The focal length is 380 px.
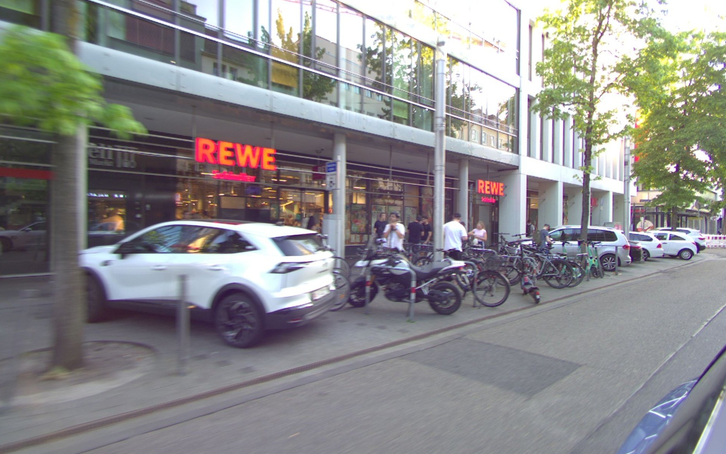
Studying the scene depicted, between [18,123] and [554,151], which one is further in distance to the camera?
[554,151]

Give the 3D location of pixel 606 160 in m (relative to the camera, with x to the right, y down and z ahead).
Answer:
(15.53, -4.08, 24.36)

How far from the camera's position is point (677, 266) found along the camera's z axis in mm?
16327

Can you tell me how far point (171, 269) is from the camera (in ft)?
17.1

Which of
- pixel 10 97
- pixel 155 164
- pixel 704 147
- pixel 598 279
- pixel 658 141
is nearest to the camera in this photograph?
pixel 10 97

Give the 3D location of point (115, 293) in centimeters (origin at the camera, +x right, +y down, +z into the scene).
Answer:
(-361, 93, 548)

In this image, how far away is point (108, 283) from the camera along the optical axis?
5479mm

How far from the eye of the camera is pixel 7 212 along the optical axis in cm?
2784

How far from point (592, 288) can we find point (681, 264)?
11.0 m

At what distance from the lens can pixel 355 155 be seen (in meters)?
14.5

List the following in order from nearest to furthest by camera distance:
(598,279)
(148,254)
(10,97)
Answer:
(10,97), (148,254), (598,279)

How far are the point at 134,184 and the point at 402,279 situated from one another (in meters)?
8.25

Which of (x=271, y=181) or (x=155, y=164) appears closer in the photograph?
(x=155, y=164)

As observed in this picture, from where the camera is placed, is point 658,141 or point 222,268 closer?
point 222,268

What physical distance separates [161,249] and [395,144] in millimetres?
9376

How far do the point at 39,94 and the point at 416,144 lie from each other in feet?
35.0

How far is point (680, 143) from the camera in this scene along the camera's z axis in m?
21.0

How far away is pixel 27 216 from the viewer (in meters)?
9.00

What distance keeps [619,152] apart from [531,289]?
23.1 m

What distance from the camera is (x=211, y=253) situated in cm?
512

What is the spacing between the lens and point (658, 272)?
14.1 meters

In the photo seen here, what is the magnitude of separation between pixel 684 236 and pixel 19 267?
28.4 m

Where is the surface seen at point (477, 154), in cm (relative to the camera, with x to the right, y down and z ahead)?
(462, -279, 1530)
